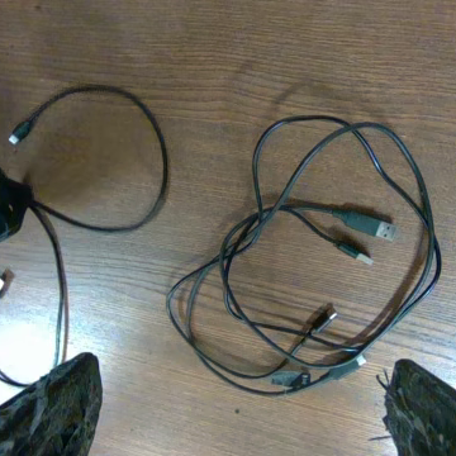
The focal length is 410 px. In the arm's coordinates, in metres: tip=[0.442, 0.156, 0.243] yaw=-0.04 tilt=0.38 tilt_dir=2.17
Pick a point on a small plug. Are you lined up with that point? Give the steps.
Small plug: at (348, 248)
Where the gripper would land: (320, 232)
Gap right in the picture ≈ 0.023 m
Gap up in the picture ≈ -0.012 m
Picture right, in the arm's axes = (cos(yaw), sin(yaw)) = (cos(-0.04), sin(-0.04)) = (0.999, -0.040)
Picture up, in the arm's axes = (-sin(yaw), cos(yaw)) = (0.040, 0.999)
Move = gap right × picture right + gap up × picture up = 0.023 × (0.999, -0.040) + (-0.012) × (0.040, 0.999) = (0.022, -0.013) m
Target = tip + move = (0.442, 0.156) + (0.022, -0.013) = (0.464, 0.143) m
Distance to move = √(0.022² + (-0.013)²) = 0.026 m
Lined up (within 0.02 m)? 0.026 ≥ 0.02, so no
